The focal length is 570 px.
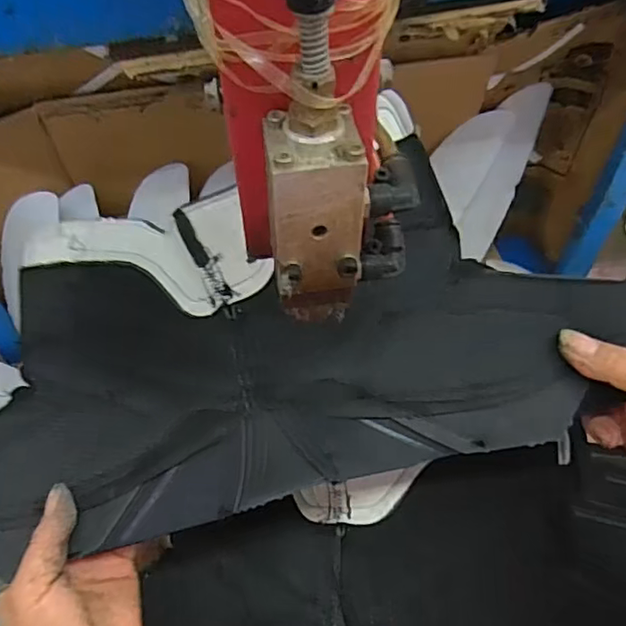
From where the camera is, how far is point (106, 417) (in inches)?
13.02

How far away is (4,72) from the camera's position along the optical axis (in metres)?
0.47

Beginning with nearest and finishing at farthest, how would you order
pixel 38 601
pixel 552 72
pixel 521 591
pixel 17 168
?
pixel 38 601, pixel 521 591, pixel 17 168, pixel 552 72

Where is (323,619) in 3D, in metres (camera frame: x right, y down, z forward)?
(0.006, 0.196, 0.350)

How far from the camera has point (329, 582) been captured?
360 mm

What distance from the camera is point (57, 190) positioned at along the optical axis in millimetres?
535

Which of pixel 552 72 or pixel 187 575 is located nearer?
pixel 187 575

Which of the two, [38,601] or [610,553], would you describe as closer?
[38,601]

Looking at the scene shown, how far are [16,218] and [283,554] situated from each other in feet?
1.23

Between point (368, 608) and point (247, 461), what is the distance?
0.456 ft

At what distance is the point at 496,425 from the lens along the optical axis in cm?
32.8

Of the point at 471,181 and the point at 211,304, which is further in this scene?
the point at 471,181

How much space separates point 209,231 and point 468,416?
18.5 cm

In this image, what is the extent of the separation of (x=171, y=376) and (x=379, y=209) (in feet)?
0.56

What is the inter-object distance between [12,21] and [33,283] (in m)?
0.17

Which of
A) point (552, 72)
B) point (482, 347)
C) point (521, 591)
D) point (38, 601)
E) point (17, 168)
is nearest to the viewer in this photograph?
point (38, 601)

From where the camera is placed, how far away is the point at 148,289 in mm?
368

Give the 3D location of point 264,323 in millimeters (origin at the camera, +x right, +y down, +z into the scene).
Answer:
(-30, 7, 339)

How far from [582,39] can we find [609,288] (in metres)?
0.31

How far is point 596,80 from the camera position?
568mm

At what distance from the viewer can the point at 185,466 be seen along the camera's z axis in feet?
1.04

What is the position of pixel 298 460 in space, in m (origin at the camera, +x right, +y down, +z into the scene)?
(-0.008, 0.082, 0.309)

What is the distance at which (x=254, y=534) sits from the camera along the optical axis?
393mm
